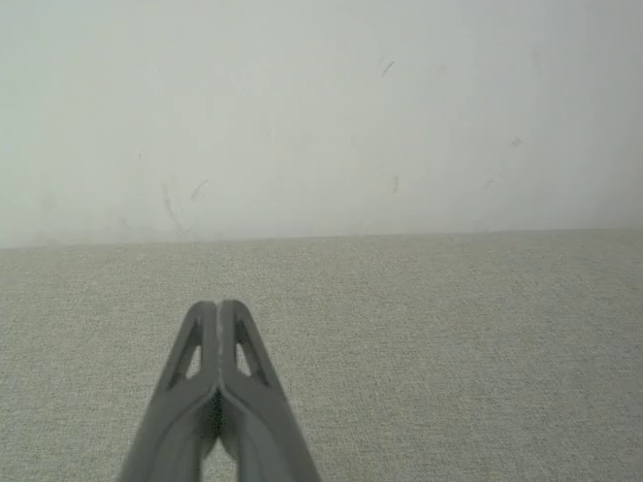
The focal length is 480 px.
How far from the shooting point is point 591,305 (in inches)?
14.38

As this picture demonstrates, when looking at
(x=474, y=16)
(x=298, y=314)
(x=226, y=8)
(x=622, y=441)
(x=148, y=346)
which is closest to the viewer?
(x=622, y=441)

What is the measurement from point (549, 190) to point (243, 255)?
395 millimetres

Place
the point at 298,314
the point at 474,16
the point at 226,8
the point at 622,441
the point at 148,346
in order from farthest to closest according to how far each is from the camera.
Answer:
1. the point at 474,16
2. the point at 226,8
3. the point at 298,314
4. the point at 148,346
5. the point at 622,441

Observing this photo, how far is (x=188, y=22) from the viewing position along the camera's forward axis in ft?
1.450

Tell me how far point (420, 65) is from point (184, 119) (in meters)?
0.246

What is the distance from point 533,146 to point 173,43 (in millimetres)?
405

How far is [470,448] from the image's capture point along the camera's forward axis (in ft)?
0.808

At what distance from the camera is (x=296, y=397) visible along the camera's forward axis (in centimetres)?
26.3

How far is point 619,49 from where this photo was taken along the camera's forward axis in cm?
52.6

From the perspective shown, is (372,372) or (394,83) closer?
(372,372)

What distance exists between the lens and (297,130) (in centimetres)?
52.0

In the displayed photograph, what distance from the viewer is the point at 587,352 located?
31.7 cm

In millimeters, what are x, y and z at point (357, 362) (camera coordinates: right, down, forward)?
(20, 73, 292)

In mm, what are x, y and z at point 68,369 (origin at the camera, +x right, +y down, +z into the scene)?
(-155, 80, 269)

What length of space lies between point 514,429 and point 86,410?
22.6 centimetres

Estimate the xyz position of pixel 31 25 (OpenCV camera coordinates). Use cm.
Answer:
(-27.8, -20.9, 41.7)

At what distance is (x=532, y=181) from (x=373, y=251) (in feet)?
0.914

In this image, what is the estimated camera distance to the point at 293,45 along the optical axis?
0.470 m

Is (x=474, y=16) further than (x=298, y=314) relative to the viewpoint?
Yes

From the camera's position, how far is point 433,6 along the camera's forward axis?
0.473 meters

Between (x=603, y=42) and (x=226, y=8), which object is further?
(x=603, y=42)

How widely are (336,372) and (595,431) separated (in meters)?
0.133
